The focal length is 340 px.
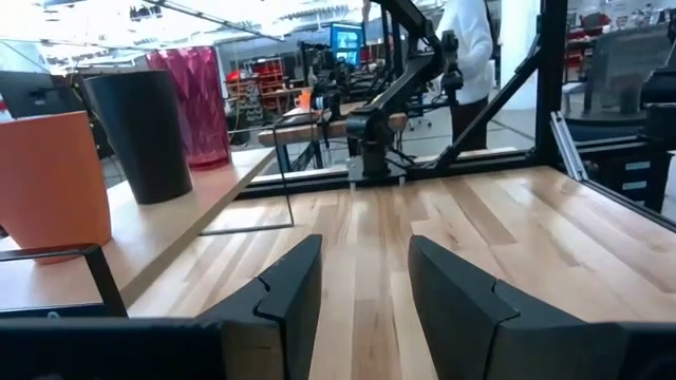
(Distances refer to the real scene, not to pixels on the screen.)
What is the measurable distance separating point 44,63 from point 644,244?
18.084ft

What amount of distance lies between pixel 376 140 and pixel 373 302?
16.78 inches

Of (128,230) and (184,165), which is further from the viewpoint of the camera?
(184,165)

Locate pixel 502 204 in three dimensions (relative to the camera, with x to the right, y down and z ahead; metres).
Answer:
(0.273, 0.019, 0.576)

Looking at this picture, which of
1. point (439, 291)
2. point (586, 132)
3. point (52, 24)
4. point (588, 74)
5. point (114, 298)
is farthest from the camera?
point (52, 24)

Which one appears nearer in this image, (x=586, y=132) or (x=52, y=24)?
(x=586, y=132)

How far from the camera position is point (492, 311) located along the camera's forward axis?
6.2 centimetres

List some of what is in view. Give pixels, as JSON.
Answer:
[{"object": "person", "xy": [471, 42]}]

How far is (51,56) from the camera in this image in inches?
160.26

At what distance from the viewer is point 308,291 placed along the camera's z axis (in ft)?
0.260

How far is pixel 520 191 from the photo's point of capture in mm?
617

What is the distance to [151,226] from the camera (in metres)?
0.294

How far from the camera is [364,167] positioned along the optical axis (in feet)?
2.515

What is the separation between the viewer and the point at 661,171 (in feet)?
2.309

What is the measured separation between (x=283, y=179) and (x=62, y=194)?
579mm

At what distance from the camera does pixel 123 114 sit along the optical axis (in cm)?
31.6

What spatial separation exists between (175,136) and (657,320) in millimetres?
492

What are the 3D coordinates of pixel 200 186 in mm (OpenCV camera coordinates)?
(-164, -8, 398)
